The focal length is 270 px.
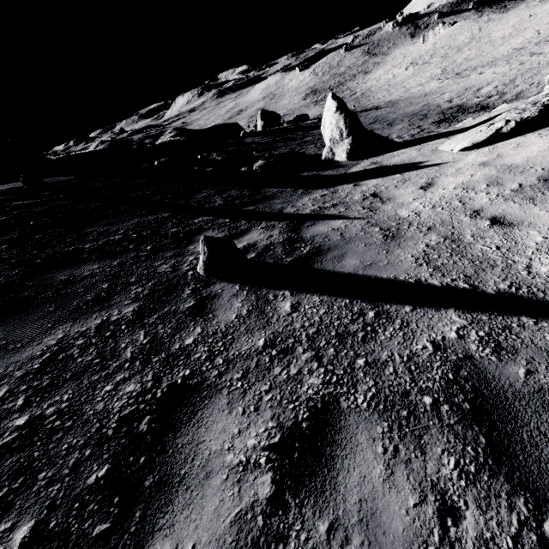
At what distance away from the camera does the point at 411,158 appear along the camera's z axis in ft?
27.3

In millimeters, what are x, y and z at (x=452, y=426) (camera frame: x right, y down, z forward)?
(1098, 939, 1693)

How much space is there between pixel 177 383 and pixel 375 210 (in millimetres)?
4728

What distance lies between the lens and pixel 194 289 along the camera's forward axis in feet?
11.8

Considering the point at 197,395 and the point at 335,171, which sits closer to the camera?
the point at 197,395

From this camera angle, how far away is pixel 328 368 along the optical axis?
2.21m

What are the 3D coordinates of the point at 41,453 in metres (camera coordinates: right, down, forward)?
(-1.57, 1.20, 1.85)

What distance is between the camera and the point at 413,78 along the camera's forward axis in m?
54.5

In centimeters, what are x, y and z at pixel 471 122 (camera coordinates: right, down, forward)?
(918, -710, 1280)

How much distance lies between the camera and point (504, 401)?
1.78m

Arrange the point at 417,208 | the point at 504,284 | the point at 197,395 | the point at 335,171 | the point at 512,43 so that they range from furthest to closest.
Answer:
the point at 512,43 > the point at 335,171 > the point at 417,208 > the point at 504,284 > the point at 197,395

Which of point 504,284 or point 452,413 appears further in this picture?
point 504,284

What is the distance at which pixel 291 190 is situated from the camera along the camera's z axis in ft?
27.3

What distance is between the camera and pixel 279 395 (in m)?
2.06

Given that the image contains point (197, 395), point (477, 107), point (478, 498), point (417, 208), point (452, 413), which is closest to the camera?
point (478, 498)

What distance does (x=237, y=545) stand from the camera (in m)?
1.35

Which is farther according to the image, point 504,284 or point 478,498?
point 504,284

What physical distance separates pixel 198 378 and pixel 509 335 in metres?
2.58

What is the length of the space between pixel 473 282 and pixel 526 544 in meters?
2.25

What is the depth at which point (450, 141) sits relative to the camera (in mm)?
7984

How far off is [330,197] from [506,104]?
13.5 metres

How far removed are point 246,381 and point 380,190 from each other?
230 inches

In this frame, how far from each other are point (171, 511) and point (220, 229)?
476 cm
